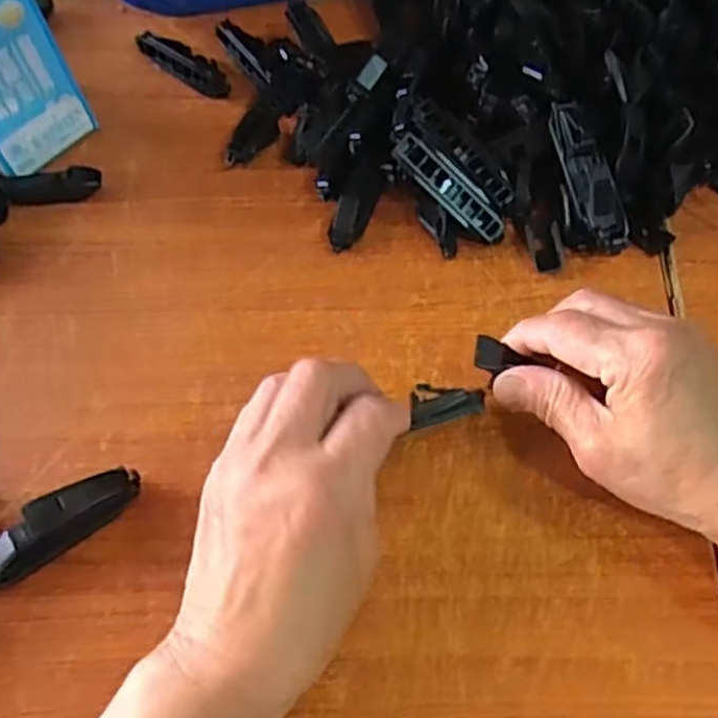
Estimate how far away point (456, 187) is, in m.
0.422
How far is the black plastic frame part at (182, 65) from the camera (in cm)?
51.1
